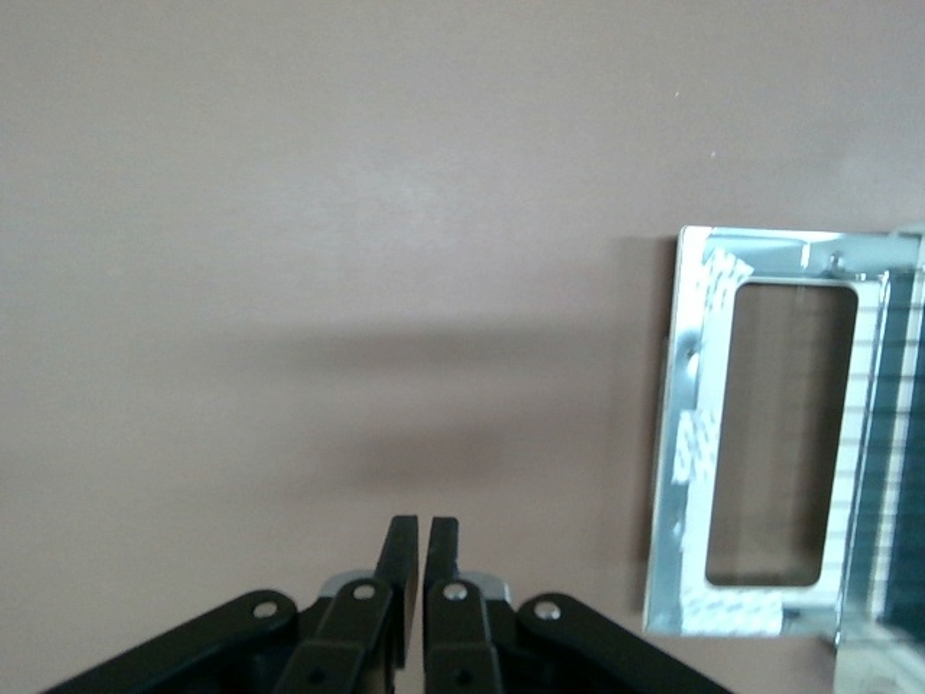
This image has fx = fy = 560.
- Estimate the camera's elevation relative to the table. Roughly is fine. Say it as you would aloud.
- Thirty-nine centimetres.
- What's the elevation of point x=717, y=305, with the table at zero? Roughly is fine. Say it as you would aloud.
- Four centimetres.
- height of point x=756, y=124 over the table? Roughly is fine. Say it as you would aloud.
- Zero centimetres.
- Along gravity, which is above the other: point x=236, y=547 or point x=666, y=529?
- Point x=666, y=529.
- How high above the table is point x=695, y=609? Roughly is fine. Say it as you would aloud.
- Four centimetres.
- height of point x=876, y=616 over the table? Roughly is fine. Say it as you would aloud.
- Four centimetres.
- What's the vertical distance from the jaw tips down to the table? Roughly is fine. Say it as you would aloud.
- Twenty-five centimetres.
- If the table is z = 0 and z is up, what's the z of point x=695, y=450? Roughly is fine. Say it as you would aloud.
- Three centimetres.
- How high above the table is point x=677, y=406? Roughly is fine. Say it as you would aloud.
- Three centimetres.
